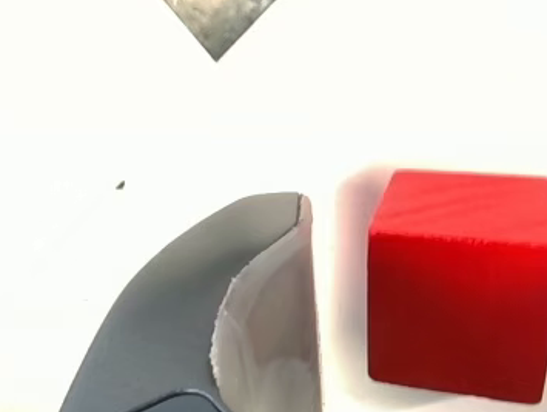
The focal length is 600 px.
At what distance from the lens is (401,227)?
12.4 centimetres

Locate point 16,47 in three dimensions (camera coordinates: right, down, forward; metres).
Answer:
(-0.076, -0.047, 0.186)

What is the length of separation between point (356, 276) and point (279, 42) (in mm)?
69

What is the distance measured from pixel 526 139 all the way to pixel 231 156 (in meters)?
0.079

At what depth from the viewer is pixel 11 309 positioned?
0.232 m

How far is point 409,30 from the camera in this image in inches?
5.73

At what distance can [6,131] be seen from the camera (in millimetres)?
200

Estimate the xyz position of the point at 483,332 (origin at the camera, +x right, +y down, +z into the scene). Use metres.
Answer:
(0.044, 0.026, 0.122)

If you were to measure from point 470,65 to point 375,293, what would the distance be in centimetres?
6.0

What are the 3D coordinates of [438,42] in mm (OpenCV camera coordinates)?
(39, -39, 144)

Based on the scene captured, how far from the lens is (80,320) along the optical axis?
0.222m

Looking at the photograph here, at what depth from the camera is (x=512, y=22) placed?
0.137 metres

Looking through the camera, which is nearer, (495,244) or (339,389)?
(495,244)

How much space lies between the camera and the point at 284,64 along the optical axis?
15.9 centimetres

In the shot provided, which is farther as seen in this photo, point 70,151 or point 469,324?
point 70,151

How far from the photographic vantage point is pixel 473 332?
12.3 cm

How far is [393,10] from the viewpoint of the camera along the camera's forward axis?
0.475 feet

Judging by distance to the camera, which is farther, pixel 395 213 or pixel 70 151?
pixel 70 151

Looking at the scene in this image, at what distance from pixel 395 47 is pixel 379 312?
6.5cm

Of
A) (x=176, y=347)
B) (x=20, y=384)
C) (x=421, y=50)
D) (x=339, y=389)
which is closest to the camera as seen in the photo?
(x=176, y=347)

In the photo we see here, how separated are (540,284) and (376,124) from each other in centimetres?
6.1

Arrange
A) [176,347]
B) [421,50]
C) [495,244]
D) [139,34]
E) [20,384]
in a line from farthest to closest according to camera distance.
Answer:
1. [20,384]
2. [139,34]
3. [421,50]
4. [495,244]
5. [176,347]
